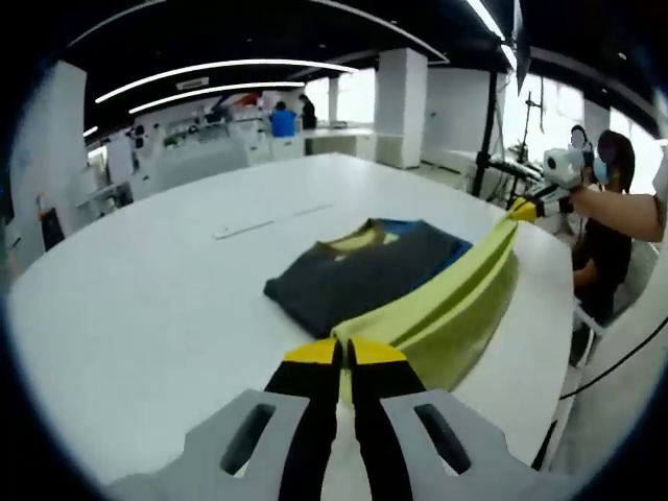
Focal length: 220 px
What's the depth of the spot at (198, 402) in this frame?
Approximately 143 mm.
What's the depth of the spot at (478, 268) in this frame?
Approximately 220 mm.
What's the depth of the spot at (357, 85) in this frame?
Approximately 4537 mm.
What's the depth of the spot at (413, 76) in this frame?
Approximately 3052 mm.
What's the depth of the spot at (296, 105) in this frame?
Approximately 5171 mm.
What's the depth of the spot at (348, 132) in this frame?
Approximately 3051 mm.
